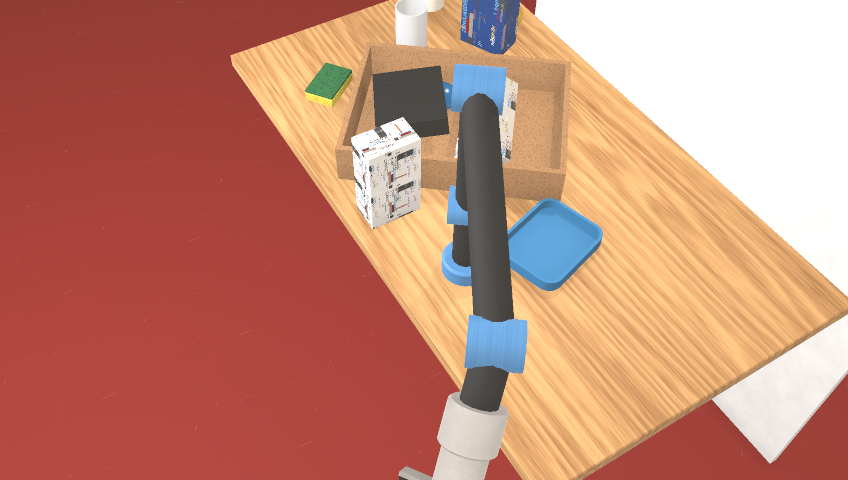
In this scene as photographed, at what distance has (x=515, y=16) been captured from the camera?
1672 millimetres

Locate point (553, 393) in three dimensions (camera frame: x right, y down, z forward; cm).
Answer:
(19.2, 22.8, 122.3)

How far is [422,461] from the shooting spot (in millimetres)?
2029

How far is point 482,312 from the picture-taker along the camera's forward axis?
2.945 feet

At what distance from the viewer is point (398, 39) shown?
5.550 feet

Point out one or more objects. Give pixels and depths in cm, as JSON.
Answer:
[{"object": "box", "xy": [412, 100], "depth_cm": 150.0}, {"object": "tray", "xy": [551, 243], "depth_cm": 139.6}]

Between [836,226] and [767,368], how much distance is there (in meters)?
0.473

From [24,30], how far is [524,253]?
2497mm

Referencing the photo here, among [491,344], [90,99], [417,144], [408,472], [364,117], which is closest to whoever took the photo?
[491,344]

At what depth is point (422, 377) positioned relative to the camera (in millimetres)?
2174

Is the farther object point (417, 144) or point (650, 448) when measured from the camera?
point (650, 448)

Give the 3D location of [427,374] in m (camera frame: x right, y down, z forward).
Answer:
(0.009, 0.356, 2.180)

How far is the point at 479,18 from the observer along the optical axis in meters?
1.668

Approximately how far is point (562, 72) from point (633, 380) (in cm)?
64.5

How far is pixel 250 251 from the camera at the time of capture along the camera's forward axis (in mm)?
2430

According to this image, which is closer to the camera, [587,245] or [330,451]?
[587,245]

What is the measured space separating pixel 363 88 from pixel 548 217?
1.455ft

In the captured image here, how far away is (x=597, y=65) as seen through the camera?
1988mm
